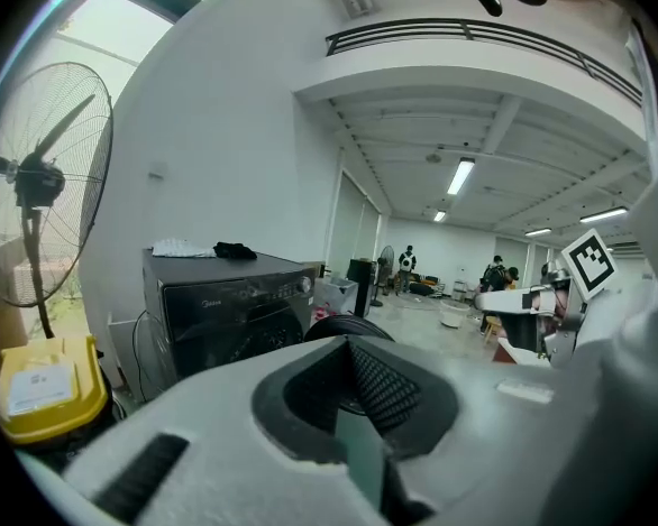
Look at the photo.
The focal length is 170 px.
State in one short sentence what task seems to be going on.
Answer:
It isn't clear, as the gripper doesn't appear to be holding anything, but it may be moving around near the appliance.
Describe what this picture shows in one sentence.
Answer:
A fisheye view past a grey gripper into a bright white-walled room, with a dark front-loading washing machine, a large fan and a yellow-lidded bin on the left, and people and a square black-and-white marker on the right.
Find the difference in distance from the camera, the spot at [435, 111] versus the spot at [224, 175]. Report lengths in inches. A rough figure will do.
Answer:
10
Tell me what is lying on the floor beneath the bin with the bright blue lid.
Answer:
The bin's lid is yellow, not blue, and nothing can be seen beneath it.
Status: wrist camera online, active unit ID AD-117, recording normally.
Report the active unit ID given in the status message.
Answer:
AD-117
